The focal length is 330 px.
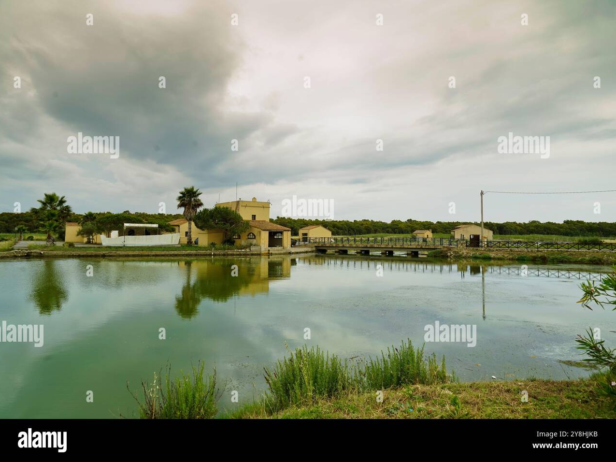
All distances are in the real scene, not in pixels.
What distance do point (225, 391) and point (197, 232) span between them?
40802 millimetres

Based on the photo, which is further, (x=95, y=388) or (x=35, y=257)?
(x=35, y=257)

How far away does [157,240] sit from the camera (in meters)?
36.8

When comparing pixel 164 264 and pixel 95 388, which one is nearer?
pixel 95 388

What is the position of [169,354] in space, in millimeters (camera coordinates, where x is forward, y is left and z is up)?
(7316, 3101, -2773)

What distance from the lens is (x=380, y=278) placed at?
20643mm

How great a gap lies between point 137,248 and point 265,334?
1184 inches

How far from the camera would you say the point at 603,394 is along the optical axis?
370 cm

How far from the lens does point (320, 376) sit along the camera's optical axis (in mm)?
4753

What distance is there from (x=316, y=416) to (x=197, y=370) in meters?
3.40

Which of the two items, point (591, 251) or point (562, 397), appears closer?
point (562, 397)

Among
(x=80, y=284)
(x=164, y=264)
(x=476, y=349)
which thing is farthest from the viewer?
(x=164, y=264)

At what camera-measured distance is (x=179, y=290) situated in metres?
15.3

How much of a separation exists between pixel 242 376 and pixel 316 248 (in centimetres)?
4039

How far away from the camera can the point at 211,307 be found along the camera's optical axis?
12238 millimetres

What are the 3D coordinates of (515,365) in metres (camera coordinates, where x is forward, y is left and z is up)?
(6.50, -4.13, -2.68)

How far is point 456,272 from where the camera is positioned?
2371 centimetres

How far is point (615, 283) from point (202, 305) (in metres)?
11.9

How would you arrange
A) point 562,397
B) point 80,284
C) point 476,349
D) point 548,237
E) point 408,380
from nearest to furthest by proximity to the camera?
1. point 562,397
2. point 408,380
3. point 476,349
4. point 80,284
5. point 548,237

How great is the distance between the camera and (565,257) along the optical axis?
97.2 ft

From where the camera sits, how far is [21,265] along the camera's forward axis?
23637 mm

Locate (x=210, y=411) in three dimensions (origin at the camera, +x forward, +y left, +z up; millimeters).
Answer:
(4357, 1298, -2407)

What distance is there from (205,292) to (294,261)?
18.6 m
